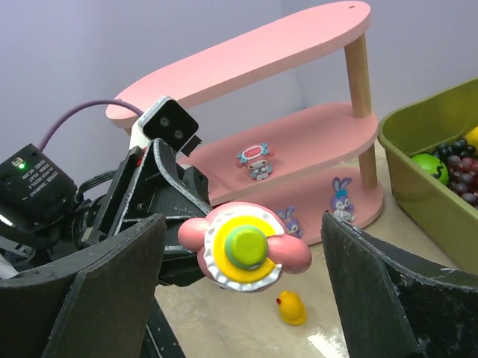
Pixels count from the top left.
[INFO] TCP to the pink board at (309, 33) along tool axis: 11.9 inches
[INFO] gripper advance needed to reach the pink figurine at (255, 158): 8.5 inches
[INFO] the wooden shelf post at (355, 50) depth along approach from the fingertips: 13.1 inches
[INFO] the pink board at (309, 33) lateral offset from jaws: right by 3.3 inches
[INFO] TCP lateral offset to the wooden shelf post at (355, 50): right by 6.3 inches
[INFO] the pink toy at (287, 251) separation from fingertips: 1.6 inches
